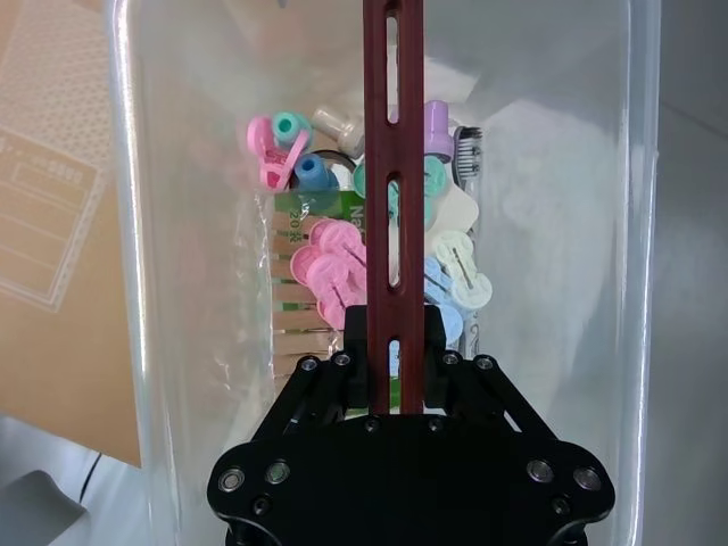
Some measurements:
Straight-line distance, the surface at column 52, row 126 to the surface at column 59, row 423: 33.6cm.
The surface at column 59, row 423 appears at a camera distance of 51.0cm.
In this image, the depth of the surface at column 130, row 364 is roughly 50.6cm.
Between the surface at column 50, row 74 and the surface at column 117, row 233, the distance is 18.6cm.
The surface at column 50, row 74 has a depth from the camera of 48.2cm.
